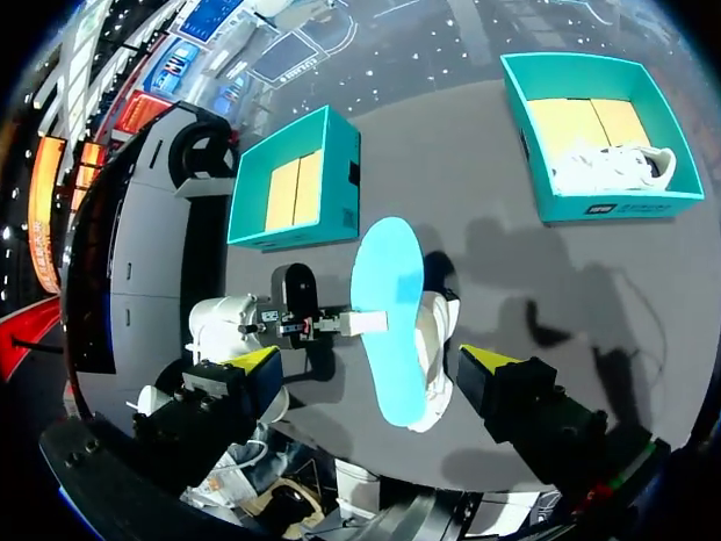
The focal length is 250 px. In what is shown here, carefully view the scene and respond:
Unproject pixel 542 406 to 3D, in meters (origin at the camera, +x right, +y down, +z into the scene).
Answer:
(0.056, 0.043, 0.052)

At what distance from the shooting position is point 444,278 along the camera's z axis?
0.46m

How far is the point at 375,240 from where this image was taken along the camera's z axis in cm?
30.2

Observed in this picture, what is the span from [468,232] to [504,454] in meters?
0.48

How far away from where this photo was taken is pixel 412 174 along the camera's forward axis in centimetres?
50.4

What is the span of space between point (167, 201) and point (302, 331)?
254.0 centimetres

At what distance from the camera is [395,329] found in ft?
0.88

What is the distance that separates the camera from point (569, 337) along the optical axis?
313mm

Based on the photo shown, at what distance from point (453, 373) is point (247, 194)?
0.74 m

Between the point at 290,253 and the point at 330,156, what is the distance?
0.32 meters

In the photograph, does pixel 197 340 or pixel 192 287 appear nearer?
pixel 197 340

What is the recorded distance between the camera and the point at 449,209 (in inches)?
17.99

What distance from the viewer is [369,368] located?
52.5cm

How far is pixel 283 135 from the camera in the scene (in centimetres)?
57.7

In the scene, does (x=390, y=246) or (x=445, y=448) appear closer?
(x=390, y=246)

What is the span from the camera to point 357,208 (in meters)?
0.57

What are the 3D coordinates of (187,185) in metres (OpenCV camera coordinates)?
(-0.551, -0.263, 0.606)

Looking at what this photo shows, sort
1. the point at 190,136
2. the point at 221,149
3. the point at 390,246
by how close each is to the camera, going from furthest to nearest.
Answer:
the point at 221,149 → the point at 190,136 → the point at 390,246

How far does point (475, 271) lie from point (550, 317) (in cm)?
17.4

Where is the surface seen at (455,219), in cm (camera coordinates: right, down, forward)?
(18.6, -9.8, 45.0)

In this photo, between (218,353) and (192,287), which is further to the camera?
(192,287)

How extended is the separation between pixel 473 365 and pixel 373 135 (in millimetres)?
617

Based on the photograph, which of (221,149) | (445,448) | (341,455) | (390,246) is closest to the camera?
(390,246)
